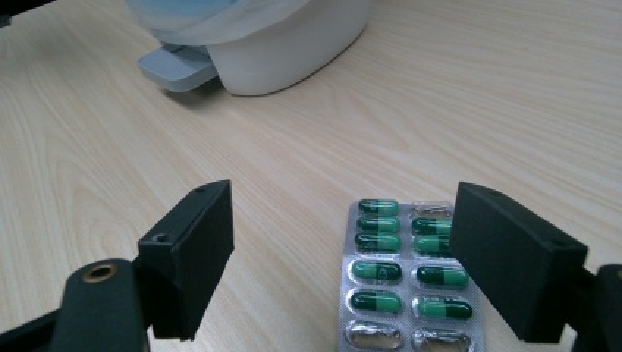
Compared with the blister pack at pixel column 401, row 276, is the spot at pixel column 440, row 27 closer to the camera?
no
